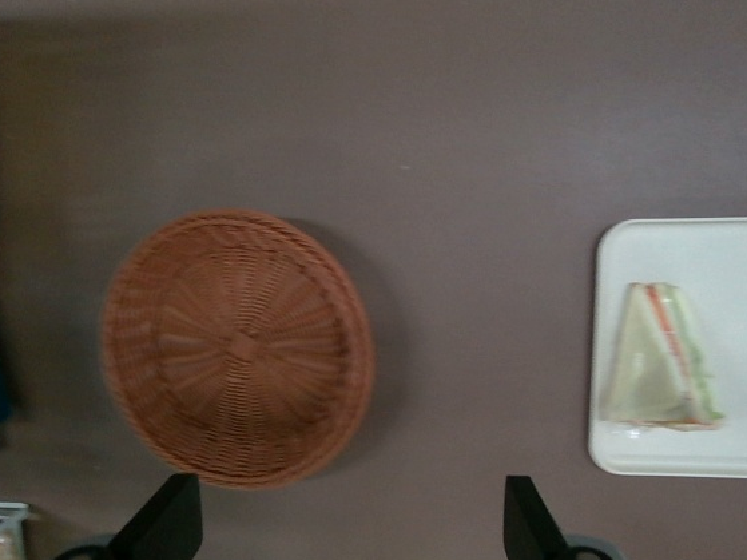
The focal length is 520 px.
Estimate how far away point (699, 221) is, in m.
0.498
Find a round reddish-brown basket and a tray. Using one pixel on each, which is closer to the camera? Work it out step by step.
Round reddish-brown basket: at (238, 346), depth ≈ 56.8 cm
Tray: at (746, 275), depth ≈ 50.2 cm
Comparison: 50.2 < 56.8
Closer to the camera: tray
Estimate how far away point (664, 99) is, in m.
0.487
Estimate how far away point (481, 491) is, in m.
0.574
